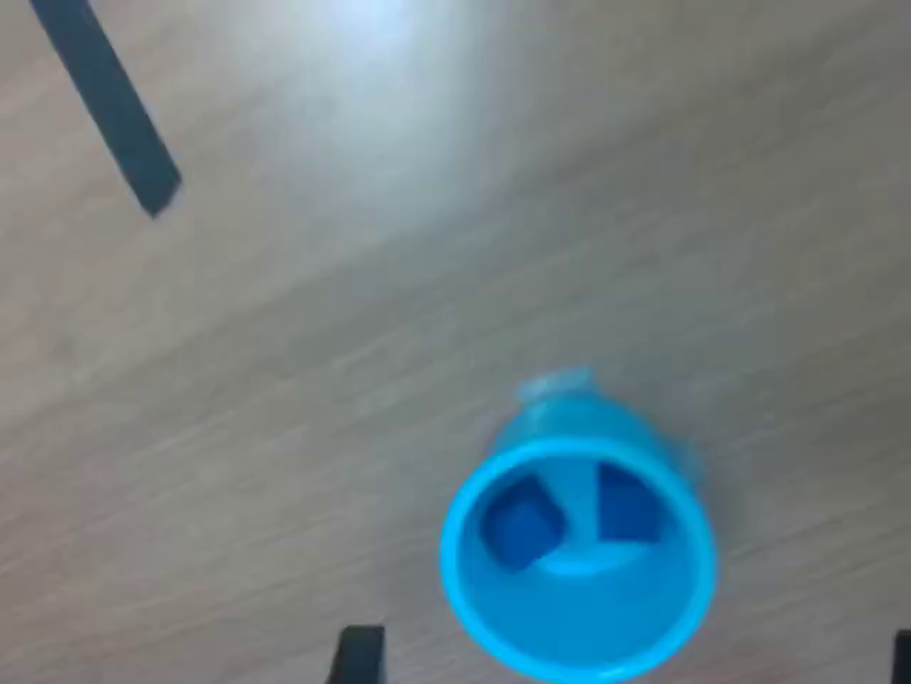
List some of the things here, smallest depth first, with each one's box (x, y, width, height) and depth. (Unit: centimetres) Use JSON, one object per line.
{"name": "dark blue cube", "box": [481, 476, 86, 95], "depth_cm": 35.9}
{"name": "dark blue cube", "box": [598, 465, 65, 78], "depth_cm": 36.3}
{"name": "black tape strip", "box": [31, 0, 150, 217], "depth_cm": 36.4}
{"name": "blue cup", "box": [440, 373, 277, 311], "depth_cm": 39.1}

